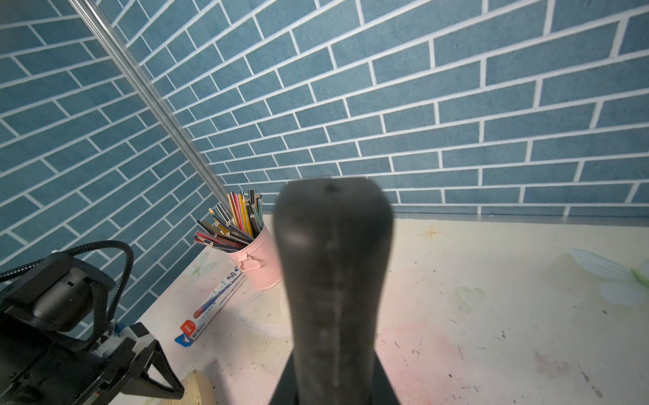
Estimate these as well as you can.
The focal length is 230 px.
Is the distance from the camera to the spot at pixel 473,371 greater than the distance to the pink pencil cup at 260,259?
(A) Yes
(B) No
(B)
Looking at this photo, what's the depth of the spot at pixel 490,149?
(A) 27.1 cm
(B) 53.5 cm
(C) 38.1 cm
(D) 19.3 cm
(C)
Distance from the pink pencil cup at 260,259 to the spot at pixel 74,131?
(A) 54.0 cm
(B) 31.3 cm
(A)
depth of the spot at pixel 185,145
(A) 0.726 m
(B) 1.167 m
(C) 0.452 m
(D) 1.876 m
(A)
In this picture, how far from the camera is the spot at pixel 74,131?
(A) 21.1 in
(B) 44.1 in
(A)
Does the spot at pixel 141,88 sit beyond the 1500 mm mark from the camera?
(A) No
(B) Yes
(A)
